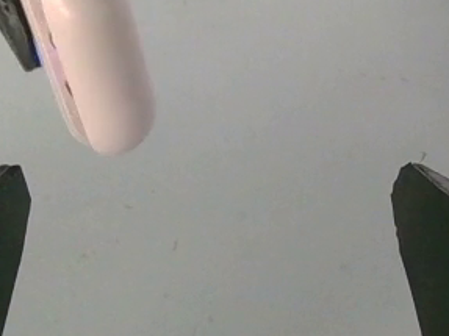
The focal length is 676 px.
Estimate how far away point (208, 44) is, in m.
0.453
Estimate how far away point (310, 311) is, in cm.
41.7
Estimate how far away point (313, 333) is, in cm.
41.4
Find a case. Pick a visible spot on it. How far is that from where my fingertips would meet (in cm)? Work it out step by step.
Where the fingertips would meet: at (209, 179), depth ≈ 14.9 cm
Case: at (93, 44), depth ≈ 18.0 cm
Forward = object depth − fingertip depth = 18.0 − 14.9 = 3.1 cm
Right of the fingertips ≈ -3.1 cm
Down from the fingertips ≈ -3.2 cm
Distance = √(forward² + right² + down²) = √(3.1² + (-3.1)² + (-3.2)²) = 5.4 cm
